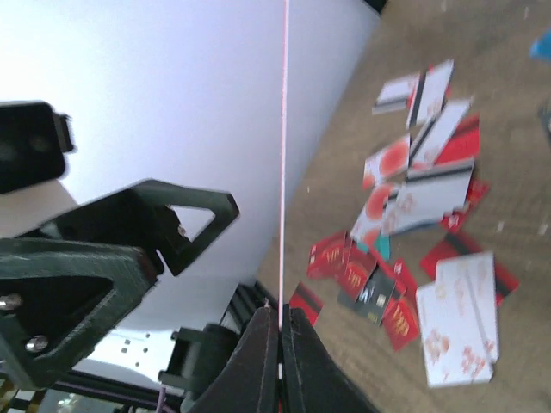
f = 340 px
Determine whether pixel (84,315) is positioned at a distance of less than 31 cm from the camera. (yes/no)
yes
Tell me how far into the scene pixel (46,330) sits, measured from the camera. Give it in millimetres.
Maybe 147 mm.
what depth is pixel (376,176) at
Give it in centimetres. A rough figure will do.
About 48 cm from the camera.
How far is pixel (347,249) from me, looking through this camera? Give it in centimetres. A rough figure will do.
It's 46 cm away.
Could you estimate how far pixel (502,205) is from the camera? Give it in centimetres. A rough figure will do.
About 30 cm from the camera.
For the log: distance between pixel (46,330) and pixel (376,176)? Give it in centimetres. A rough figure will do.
Straight line: 42 cm.
